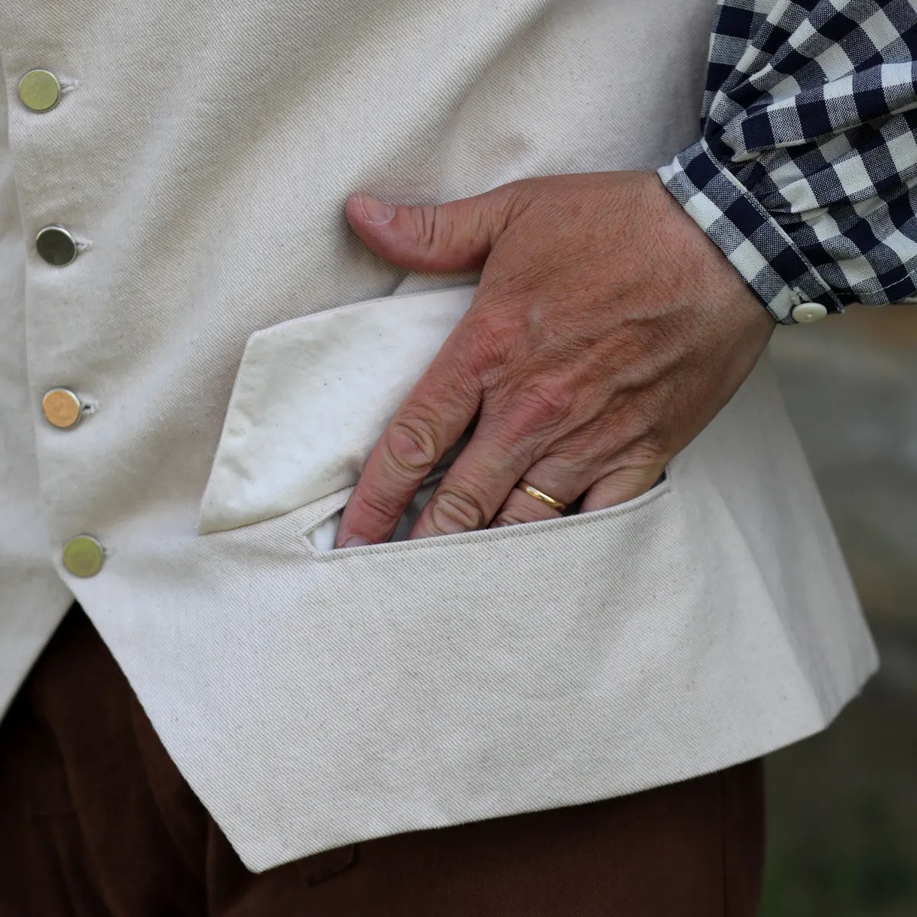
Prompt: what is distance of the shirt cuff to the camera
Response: 0.551 meters

